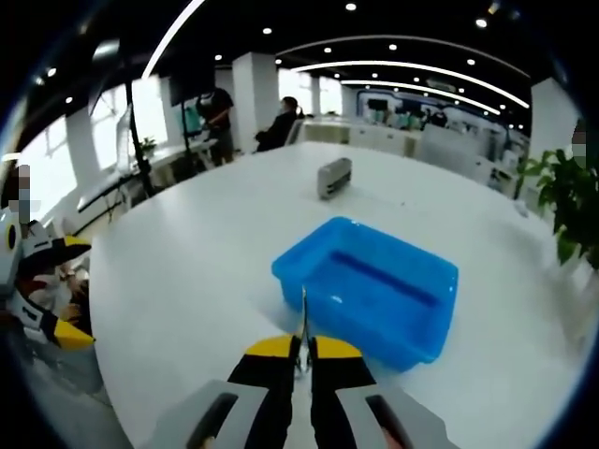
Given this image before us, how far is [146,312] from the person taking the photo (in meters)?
0.191

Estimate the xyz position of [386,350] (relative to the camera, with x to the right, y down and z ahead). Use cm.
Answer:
(6.9, 9.2, 13.5)

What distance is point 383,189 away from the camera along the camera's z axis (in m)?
0.462

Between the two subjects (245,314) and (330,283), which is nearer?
(245,314)

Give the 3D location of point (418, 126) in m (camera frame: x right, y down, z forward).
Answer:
(2.838, -2.738, 3.661)

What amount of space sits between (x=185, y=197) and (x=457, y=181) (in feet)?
3.066

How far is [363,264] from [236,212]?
270 mm

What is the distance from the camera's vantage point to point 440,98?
123.14 inches

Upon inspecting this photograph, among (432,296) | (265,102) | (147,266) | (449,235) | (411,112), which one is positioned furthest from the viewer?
(411,112)

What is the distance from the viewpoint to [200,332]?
180 mm

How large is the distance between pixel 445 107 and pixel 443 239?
5.472 metres

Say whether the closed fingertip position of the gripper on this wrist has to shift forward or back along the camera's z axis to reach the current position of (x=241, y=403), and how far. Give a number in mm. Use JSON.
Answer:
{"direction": "back", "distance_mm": 81}

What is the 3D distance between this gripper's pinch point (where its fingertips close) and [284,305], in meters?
0.091

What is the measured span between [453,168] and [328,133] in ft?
8.578

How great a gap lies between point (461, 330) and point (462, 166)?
1.342 metres

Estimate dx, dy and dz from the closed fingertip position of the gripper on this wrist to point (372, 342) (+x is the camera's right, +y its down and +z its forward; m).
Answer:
(0.055, 0.026, 0.018)

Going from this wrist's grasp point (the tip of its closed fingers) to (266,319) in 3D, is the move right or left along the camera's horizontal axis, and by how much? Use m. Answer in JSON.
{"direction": "left", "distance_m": 0.042}

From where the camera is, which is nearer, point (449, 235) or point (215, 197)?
point (449, 235)

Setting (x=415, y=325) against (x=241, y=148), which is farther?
(x=241, y=148)

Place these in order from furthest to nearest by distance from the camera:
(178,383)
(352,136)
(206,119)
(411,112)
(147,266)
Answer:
(411,112), (352,136), (206,119), (147,266), (178,383)

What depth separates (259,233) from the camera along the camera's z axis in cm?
32.5

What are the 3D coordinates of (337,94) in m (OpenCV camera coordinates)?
(1.061, -4.360, 4.791)

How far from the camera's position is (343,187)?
470mm

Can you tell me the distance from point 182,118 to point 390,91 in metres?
5.308

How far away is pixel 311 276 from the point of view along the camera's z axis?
244 mm

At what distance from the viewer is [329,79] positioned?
4472 millimetres

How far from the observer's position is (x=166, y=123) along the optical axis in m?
2.660
